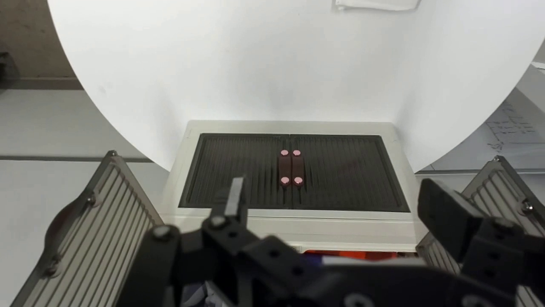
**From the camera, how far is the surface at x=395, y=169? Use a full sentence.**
Along the camera's viewing axis, the surface at x=395, y=169 is 585mm out.

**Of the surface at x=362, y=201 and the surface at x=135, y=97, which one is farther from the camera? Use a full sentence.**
Comparing the surface at x=135, y=97 with the surface at x=362, y=201, the object at greater depth is the surface at x=135, y=97.

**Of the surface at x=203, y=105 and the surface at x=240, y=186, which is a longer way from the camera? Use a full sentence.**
Of the pair the surface at x=203, y=105 and the surface at x=240, y=186, the one farther out is the surface at x=203, y=105.

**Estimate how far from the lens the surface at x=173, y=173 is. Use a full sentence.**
Looking through the camera, the surface at x=173, y=173 is about 588mm away.

